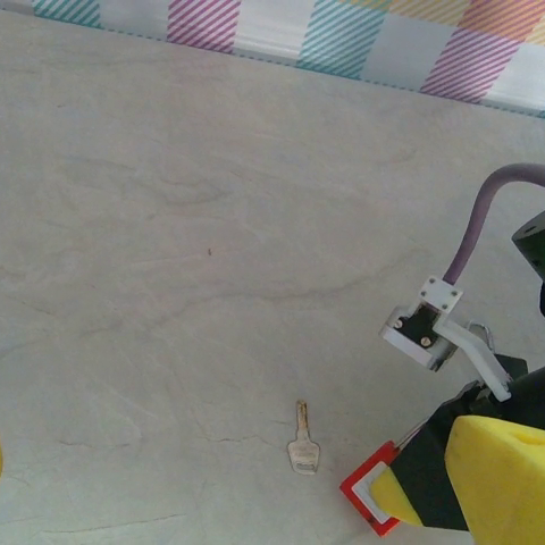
[request] Laying a cloth over one half of the frame, right or left, which half leaves the padlock covered?
a: left
b: right
[reply] b
[request] Scanning this image left to right, as in English, would you reach the padlock before or after the centre?
a: before
b: after
[reply] b
